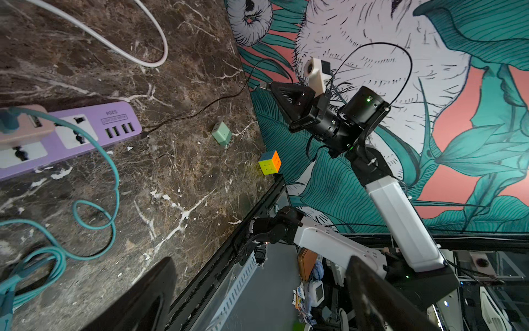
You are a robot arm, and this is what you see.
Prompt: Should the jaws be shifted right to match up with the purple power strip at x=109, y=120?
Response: No

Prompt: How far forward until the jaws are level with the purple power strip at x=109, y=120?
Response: Approximately 7.5 inches

